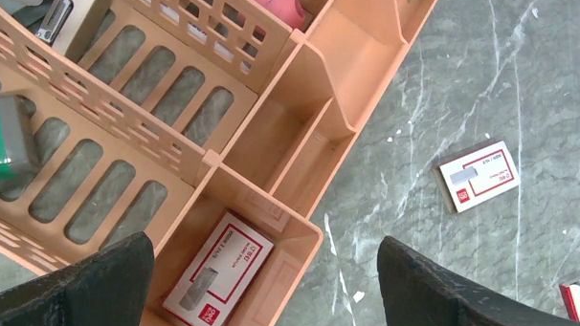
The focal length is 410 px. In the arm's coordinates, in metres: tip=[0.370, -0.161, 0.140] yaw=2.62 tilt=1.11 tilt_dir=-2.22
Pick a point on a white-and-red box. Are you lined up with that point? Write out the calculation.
White-and-red box: at (201, 301)
Spot straight below the gripper: (222, 257)
Error right in the picture ~ -0.011 m
Error up in the picture ~ -0.026 m
Picture right, in the arm's axes = (cos(yaw), sin(yaw)) = (cos(2.62), sin(2.62)) = (-0.867, 0.498)
Picture up, in the arm's axes = (-sin(yaw), cos(yaw)) = (-0.498, -0.867)
Move = error right * picture right + error up * picture up = -0.011 * (-0.867, 0.498) + (-0.026) * (-0.498, -0.867) = (0.022, 0.017) m
New position = tip + move = (0.370, -0.161) + (0.022, 0.017) = (0.392, -0.144) m
Distance to move = sqrt(0.022**2 + 0.017**2) = 0.028 m
Lined up (within 0.02 m)? 0.028 >= 0.02, so no
